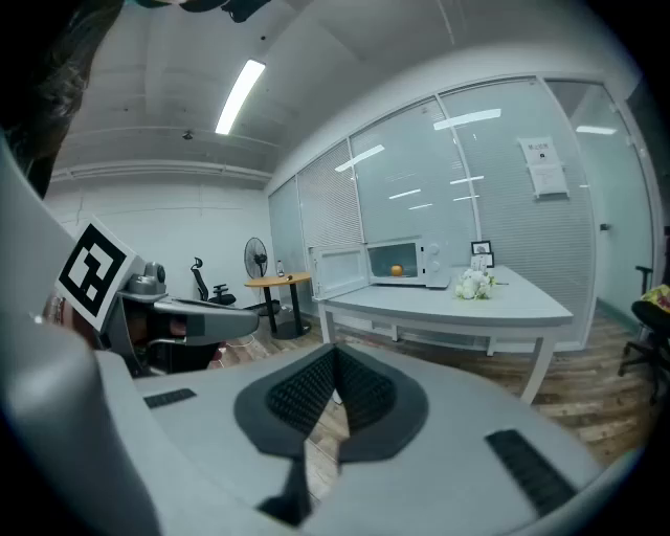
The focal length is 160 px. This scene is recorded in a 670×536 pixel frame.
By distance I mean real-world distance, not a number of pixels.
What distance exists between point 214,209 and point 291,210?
157.4 centimetres

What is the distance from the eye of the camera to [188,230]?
2.199 meters

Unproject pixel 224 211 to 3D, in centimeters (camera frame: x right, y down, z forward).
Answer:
(-215.4, -106.3, 262.3)

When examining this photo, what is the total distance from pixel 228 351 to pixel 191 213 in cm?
251.9

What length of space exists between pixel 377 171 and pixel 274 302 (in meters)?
3.018

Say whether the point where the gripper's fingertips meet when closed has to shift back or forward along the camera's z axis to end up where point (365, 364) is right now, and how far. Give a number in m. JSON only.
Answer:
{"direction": "back", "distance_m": 0.027}

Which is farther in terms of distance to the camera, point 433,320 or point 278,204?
point 278,204

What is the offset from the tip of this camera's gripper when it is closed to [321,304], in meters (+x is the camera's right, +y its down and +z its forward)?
(-0.060, 0.136, 0.672)

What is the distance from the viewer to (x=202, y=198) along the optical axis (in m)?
2.338

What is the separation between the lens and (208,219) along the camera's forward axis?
2.430 m

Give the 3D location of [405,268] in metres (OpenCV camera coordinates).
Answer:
(0.385, 0.011, 0.823)

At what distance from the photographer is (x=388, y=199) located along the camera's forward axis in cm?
143.1

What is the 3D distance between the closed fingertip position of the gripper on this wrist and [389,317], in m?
0.490

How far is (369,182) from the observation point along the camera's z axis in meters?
1.541

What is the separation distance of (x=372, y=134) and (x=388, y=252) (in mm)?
1458

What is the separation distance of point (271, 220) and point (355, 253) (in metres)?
2.772

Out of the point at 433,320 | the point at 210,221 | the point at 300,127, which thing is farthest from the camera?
the point at 210,221

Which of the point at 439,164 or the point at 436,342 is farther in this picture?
the point at 436,342

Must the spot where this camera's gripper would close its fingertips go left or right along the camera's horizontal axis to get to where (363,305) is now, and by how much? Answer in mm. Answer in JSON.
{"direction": "right", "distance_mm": 119}

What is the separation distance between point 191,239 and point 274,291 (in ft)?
6.331

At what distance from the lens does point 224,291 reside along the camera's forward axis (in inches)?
101.10

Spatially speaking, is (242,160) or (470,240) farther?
(242,160)

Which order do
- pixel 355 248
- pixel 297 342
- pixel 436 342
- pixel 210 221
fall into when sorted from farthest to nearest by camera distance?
pixel 210 221 > pixel 297 342 > pixel 436 342 > pixel 355 248

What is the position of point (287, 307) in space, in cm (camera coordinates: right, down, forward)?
(-93.3, 79.4, 295.5)

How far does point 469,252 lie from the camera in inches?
40.75

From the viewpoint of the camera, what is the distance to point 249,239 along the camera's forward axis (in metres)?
2.929

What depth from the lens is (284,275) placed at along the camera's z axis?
1.783 meters
